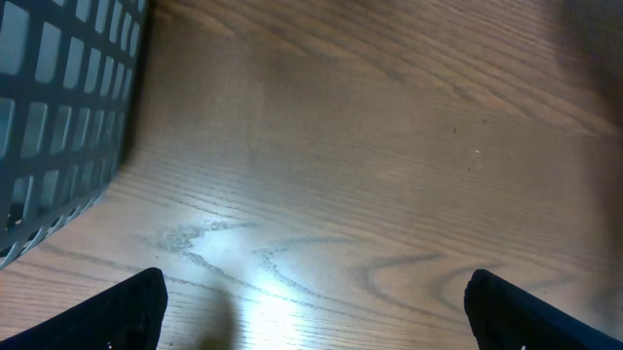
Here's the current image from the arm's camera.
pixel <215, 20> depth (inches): 12
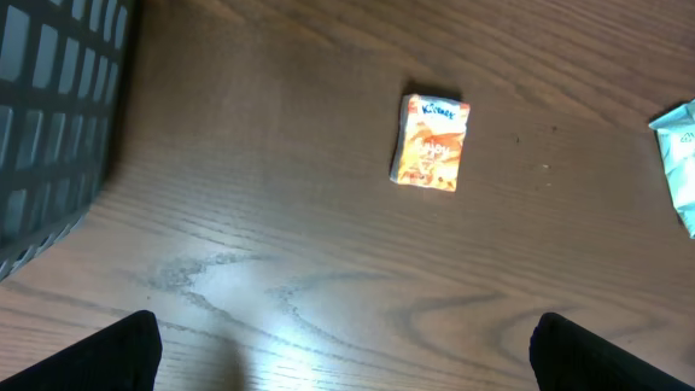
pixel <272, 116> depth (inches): 13
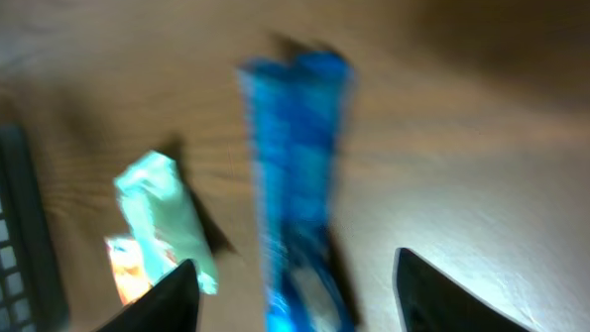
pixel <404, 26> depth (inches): 7
